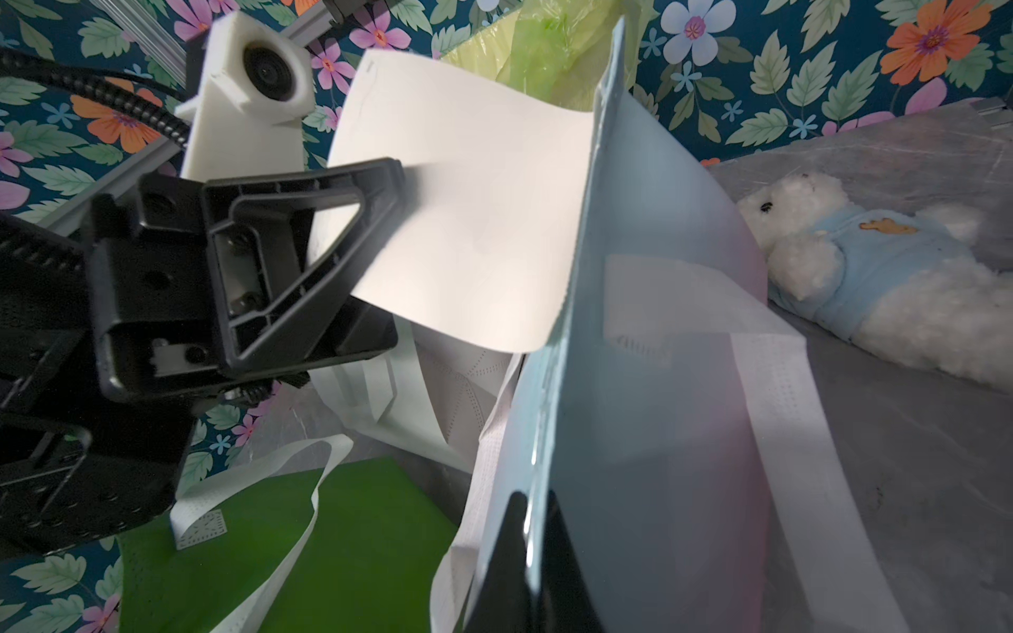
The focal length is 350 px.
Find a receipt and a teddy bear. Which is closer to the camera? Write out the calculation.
Receipt: at (483, 219), depth: about 10.7 cm
Teddy bear: at (855, 262), depth: about 27.4 cm
Comparison: 10.7 < 27.4
Closer: receipt
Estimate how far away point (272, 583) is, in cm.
21.0
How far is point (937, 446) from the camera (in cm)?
26.7
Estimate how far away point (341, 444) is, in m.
0.32
